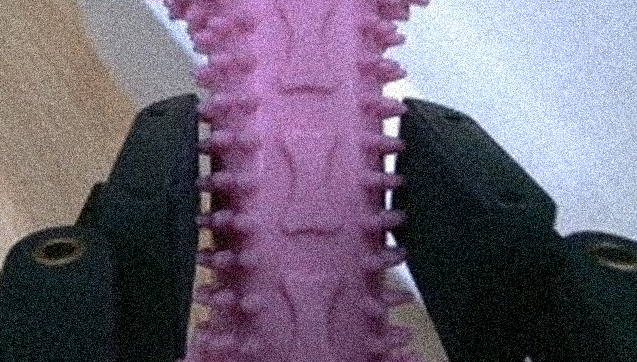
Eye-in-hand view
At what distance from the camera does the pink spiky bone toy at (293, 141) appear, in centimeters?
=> 9.4 cm
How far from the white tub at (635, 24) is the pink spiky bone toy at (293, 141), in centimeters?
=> 22.7 cm
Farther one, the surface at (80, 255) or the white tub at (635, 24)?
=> the white tub at (635, 24)
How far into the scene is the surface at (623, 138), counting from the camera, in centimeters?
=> 30.1 cm
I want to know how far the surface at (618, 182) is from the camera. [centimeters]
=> 31.4 cm
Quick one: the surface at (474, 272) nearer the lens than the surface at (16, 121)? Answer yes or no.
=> yes
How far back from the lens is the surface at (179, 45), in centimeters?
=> 17.1 cm
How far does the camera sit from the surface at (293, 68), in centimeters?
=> 9.5 cm
